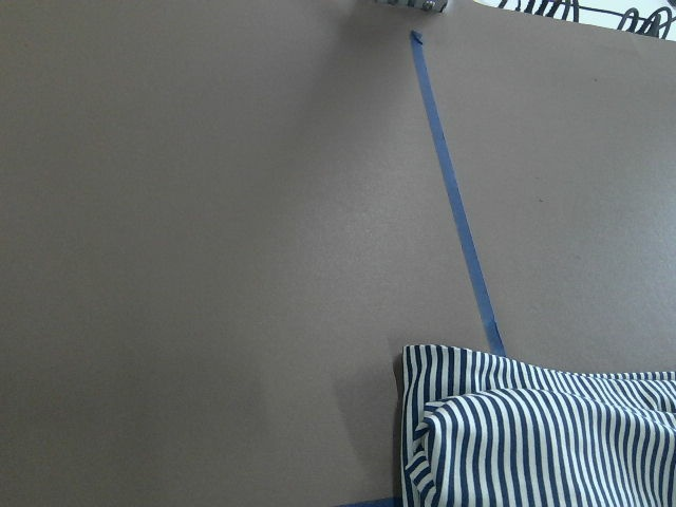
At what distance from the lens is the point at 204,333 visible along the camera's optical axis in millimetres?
258

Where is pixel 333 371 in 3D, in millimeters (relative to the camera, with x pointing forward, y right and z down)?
(268, -3, 63)

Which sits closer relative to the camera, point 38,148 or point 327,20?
point 38,148

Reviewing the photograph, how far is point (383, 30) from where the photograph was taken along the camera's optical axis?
0.40 metres

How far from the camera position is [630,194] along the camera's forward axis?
40.0cm

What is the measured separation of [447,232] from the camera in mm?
331

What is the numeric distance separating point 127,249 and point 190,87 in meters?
0.12

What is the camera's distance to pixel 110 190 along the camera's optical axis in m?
0.28

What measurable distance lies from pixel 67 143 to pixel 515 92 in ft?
1.13

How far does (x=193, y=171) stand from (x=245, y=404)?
0.14m

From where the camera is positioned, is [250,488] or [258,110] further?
[258,110]

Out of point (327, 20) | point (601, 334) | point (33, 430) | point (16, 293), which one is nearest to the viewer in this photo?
point (33, 430)

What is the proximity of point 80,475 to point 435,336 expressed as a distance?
19.5cm

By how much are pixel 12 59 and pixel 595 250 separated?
0.41 m

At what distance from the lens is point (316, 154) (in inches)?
12.97

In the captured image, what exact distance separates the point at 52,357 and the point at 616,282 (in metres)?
0.36

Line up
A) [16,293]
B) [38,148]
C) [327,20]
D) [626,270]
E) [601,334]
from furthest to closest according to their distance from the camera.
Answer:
[327,20] > [626,270] > [601,334] > [38,148] > [16,293]

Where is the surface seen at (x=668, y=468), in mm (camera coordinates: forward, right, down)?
(288, 195, 125)

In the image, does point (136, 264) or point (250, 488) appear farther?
point (136, 264)

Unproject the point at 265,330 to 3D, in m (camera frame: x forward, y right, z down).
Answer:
(0.268, -0.040, 0.040)

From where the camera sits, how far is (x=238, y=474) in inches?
9.22

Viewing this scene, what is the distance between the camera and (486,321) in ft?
1.01

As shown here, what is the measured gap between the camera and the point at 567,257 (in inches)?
13.88
